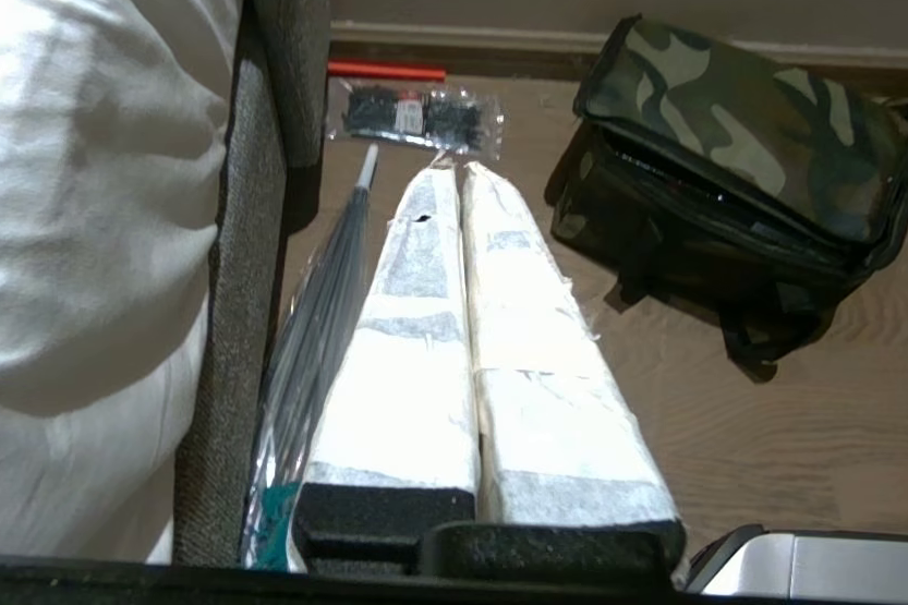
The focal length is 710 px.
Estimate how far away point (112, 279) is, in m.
0.290
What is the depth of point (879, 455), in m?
0.723
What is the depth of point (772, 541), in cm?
44.0
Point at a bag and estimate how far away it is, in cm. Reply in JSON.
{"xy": [737, 148], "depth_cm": 69.6}
